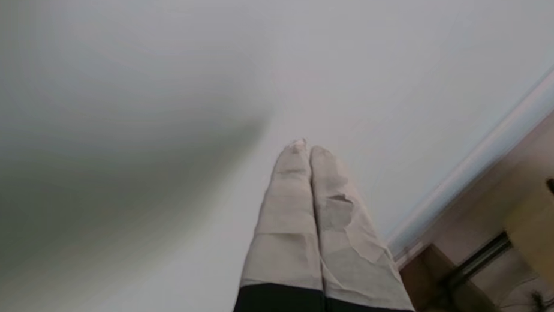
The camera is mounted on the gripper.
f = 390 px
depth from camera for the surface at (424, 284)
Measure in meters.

About 1.544m

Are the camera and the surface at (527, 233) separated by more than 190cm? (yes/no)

No

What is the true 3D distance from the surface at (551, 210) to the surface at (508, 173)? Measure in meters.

About 0.332m

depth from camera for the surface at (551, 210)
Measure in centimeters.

About 106.5cm

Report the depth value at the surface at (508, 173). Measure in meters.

About 1.378m

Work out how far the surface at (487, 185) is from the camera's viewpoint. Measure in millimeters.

About 1428mm

